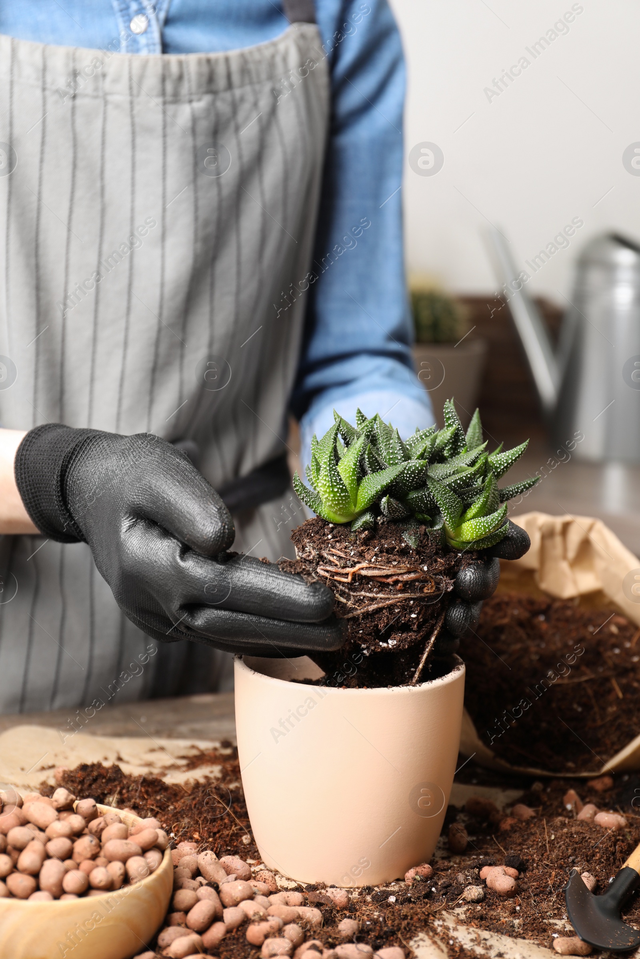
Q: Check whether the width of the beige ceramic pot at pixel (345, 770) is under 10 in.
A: Yes
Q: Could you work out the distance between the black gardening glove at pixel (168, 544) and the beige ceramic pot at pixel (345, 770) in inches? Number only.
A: 5.8
